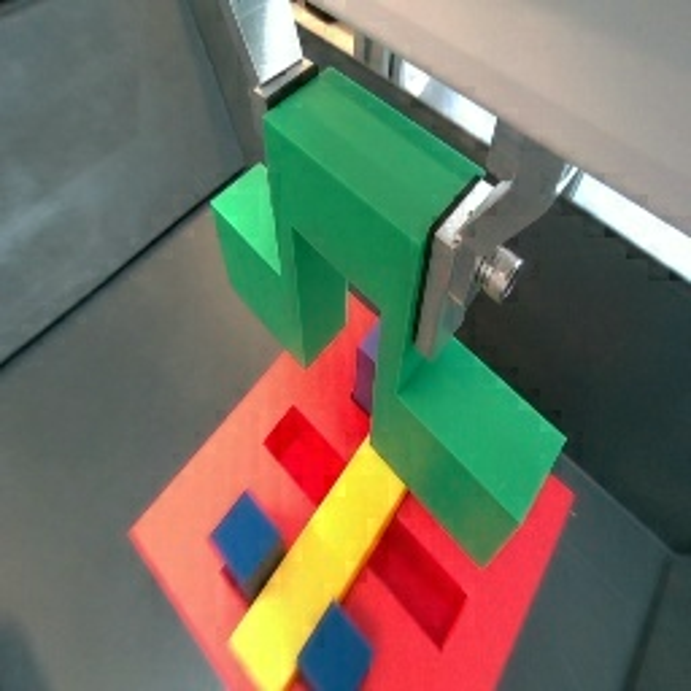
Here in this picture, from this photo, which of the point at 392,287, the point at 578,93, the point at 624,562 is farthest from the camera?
the point at 624,562

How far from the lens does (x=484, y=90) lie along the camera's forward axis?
0.242 feet

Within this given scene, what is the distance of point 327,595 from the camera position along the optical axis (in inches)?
9.88

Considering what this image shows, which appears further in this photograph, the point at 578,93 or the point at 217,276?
the point at 217,276

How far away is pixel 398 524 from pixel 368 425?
0.200 feet

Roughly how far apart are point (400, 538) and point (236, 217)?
216 mm

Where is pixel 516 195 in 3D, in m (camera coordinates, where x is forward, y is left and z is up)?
(0.094, -0.040, 0.025)

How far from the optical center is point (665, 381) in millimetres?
290

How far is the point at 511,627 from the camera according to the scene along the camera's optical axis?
27.2cm

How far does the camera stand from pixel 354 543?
0.869 ft

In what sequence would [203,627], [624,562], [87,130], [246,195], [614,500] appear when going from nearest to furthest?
[246,195] → [203,627] → [624,562] → [614,500] → [87,130]

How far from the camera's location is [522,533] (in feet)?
0.982

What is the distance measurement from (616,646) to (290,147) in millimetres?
368

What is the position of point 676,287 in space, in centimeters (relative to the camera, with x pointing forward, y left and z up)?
(25.6, -20.8, 2.7)

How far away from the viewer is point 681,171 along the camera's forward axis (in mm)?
59

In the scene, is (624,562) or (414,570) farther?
(624,562)

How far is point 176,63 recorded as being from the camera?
0.486 m

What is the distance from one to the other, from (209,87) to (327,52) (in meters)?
0.190

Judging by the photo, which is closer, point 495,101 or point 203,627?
point 495,101

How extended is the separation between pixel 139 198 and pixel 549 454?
46.7 cm

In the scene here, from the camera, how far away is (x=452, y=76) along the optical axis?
3.04 inches

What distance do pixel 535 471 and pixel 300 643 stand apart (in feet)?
0.536

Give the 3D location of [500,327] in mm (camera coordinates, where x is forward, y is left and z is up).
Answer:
(368, -143, 11)
